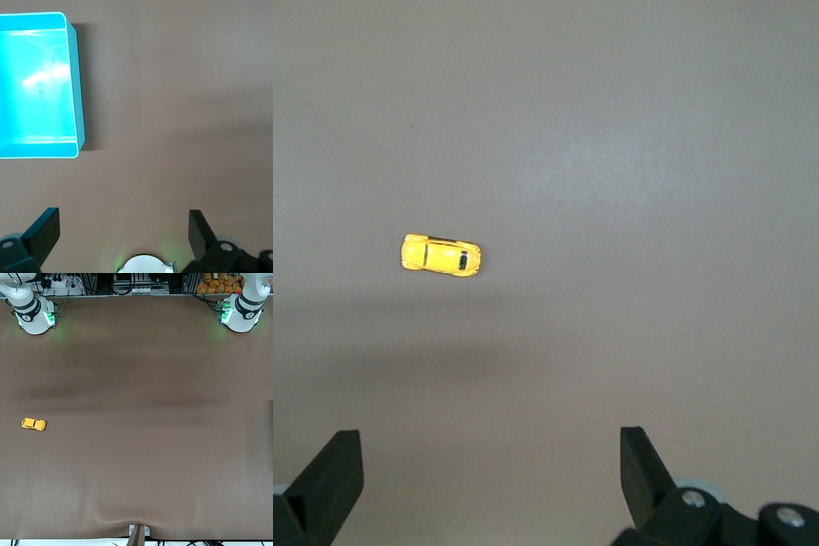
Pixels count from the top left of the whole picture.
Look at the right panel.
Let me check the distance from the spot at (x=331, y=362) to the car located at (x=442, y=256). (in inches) around 9.2 in
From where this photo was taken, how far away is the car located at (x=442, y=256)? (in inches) around 21.9 in
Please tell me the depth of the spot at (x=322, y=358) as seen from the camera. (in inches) around 23.9 in
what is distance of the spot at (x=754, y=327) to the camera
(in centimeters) around 62.5 cm
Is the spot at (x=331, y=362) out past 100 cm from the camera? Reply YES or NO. NO
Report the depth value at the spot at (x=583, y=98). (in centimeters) around 57.9 cm
